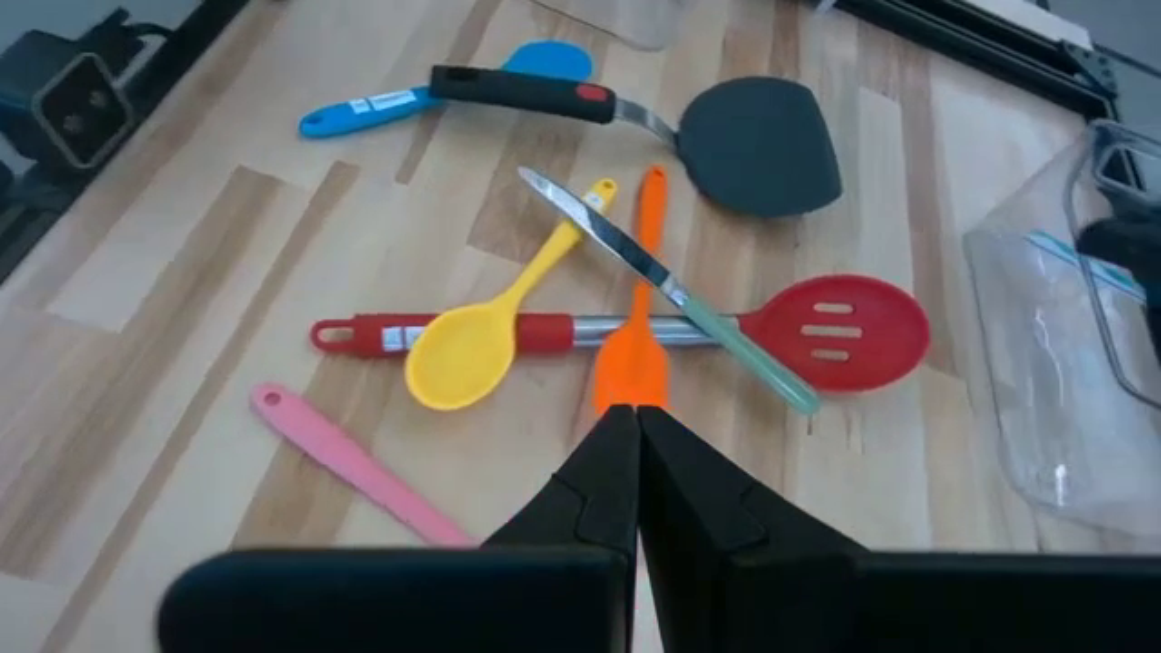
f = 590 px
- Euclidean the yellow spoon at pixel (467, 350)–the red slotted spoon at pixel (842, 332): 233 mm.
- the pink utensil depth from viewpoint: 271 mm.
